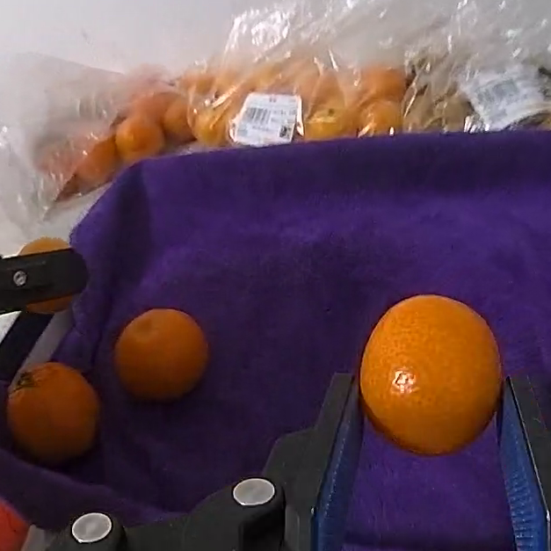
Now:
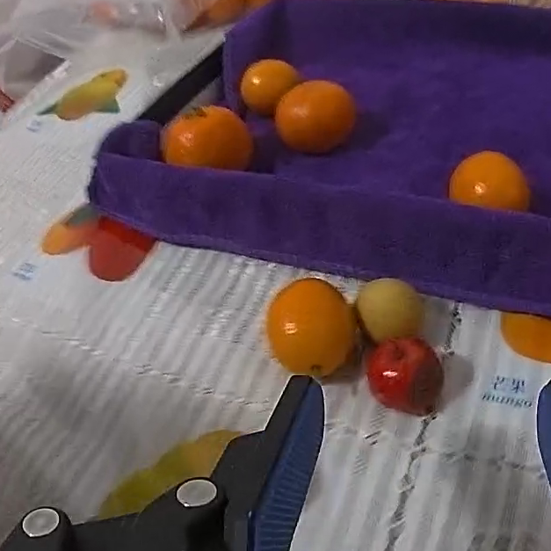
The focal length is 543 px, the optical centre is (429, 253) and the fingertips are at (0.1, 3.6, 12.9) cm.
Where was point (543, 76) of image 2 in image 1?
[444, 229]
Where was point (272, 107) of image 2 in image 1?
[116, 348]
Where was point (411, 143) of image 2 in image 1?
[285, 367]
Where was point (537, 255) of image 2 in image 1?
out of view
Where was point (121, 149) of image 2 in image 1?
out of view
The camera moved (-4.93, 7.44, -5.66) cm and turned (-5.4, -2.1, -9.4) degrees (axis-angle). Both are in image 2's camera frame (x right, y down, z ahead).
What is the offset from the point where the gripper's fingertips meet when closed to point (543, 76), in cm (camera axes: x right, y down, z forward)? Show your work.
Same point in image 1: (444, 229)
Lens distortion: too large to triangulate
Depth by eye ≈ 31.5 cm
Right of the camera ≈ 7.0 cm
Down from the camera ≈ -10.8 cm
From the fingertips = (right, down, depth) - fingertips = (7.0, -10.8, 31.5) - (0.1, 3.6, 12.9) = (6.9, -14.4, 18.6) cm
Is that point where the fingertips would close? no
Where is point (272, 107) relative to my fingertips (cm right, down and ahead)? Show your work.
Same point in image 1: (116, 348)
Lens distortion: too large to triangulate
Depth by eye ≈ 28.1 cm
Right of the camera ≈ -8.6 cm
Down from the camera ≈ -8.0 cm
From the fingertips = (right, down, depth) - fingertips = (-8.6, -8.0, 28.1) - (0.1, 3.6, 12.9) = (-8.7, -11.6, 15.2) cm
Is that point where the fingertips would close? no
